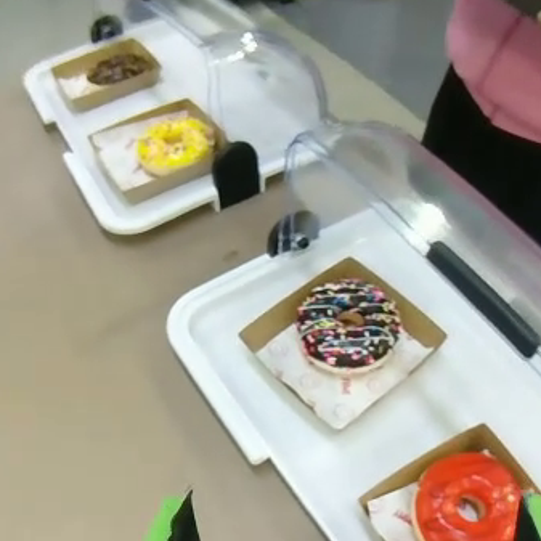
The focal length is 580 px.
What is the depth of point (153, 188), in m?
0.62
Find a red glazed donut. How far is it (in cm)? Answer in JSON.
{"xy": [474, 479], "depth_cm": 43.8}
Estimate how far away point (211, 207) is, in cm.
63.3
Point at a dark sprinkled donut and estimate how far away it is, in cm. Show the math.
Position in the image: (349, 323)
Edges: (297, 326), (400, 326)
Apparent size = 400 - 297 = 103 px
Physical size ~ 9.1 cm
Distance = focal length * physical size / apparent size = 580 * 9.1 / 103 = 51.2 cm
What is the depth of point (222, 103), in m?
0.54
